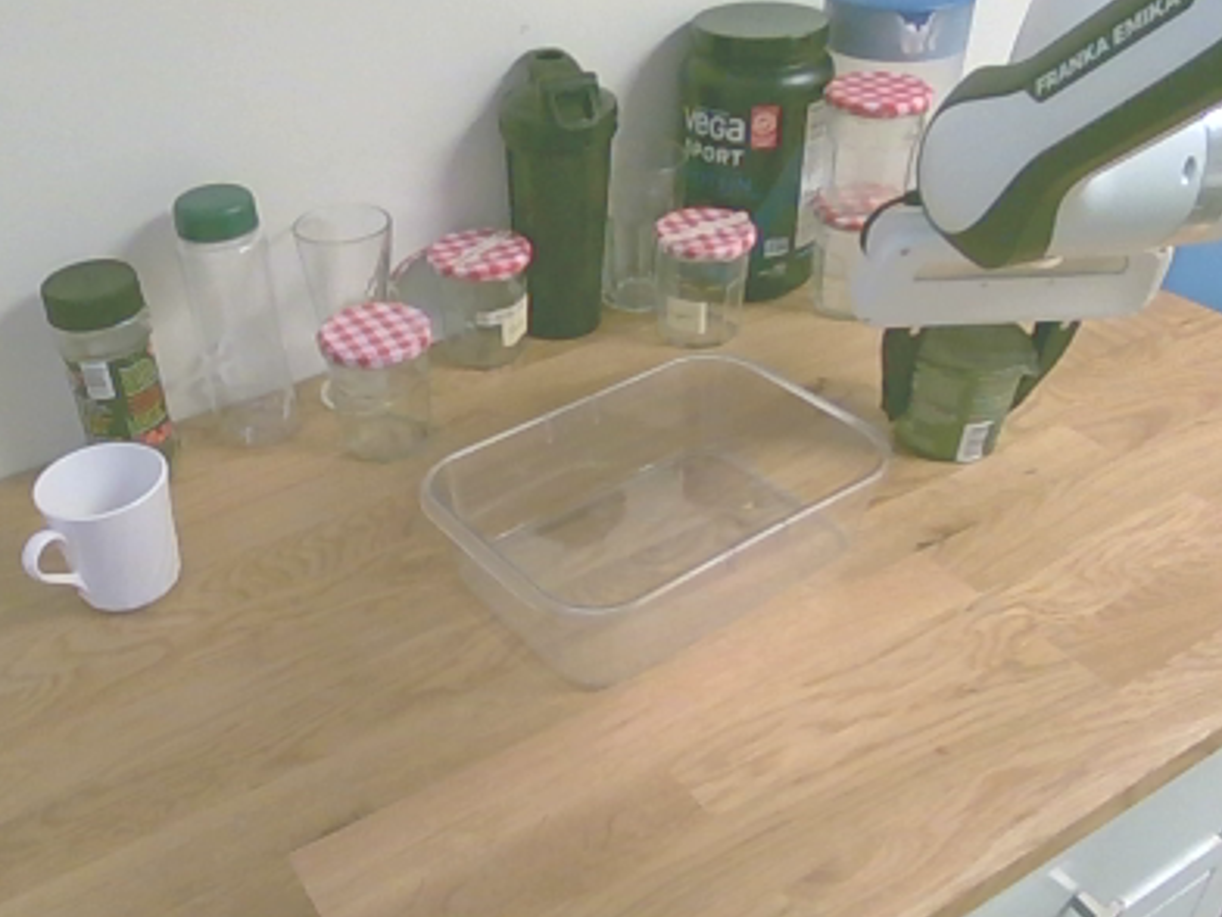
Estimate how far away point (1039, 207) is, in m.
0.572
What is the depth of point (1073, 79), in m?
0.529
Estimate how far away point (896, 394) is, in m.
0.857
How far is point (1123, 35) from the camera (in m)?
0.500
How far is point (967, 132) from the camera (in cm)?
59.0
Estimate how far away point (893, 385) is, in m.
0.852
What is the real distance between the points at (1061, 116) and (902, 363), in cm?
30.7
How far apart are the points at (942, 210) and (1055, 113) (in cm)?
7.9
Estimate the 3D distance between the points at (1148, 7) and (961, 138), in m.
0.112
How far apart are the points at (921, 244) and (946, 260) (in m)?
0.026
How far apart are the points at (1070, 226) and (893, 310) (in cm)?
20.0
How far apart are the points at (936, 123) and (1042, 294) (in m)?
0.224
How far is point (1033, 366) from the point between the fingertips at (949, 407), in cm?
6.4
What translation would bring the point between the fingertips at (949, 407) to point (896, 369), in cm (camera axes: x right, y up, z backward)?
-5.5, 2.2, 4.7
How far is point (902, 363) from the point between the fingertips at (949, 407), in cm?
7.8
